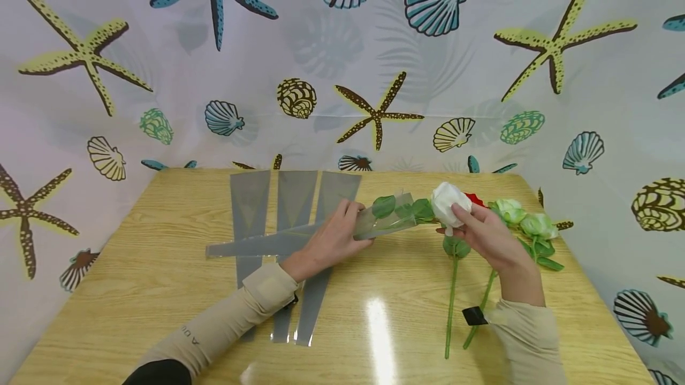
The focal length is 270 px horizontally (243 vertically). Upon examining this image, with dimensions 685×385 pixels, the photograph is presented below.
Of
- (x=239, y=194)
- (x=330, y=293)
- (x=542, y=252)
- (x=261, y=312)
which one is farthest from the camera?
(x=239, y=194)

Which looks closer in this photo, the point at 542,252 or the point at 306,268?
the point at 306,268

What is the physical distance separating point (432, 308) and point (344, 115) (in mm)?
463

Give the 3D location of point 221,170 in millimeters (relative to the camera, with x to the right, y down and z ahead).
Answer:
(-325, -64, 730)

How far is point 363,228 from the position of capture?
0.49 meters

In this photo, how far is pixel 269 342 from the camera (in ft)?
1.49

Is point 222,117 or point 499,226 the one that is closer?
point 499,226

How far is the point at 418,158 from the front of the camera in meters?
0.69

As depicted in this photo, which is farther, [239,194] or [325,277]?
[239,194]

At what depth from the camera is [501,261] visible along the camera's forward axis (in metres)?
0.40

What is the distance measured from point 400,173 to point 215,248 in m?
0.49

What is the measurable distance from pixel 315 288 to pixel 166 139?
51.9cm

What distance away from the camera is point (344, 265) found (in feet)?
1.77

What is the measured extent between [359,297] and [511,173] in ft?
1.82

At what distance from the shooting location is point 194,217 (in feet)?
2.06

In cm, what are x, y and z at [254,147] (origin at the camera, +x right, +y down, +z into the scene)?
(-21.7, -12.4, 67.4)

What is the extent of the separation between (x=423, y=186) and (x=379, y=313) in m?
0.36

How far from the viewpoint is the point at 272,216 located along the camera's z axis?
0.63 metres

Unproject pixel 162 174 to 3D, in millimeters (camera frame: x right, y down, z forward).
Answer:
(-476, -53, 716)

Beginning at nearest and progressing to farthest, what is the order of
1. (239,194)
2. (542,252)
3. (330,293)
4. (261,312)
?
(261,312) → (330,293) → (542,252) → (239,194)

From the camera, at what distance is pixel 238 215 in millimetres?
633

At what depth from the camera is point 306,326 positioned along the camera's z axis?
1.544ft

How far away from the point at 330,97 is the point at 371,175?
0.851 ft
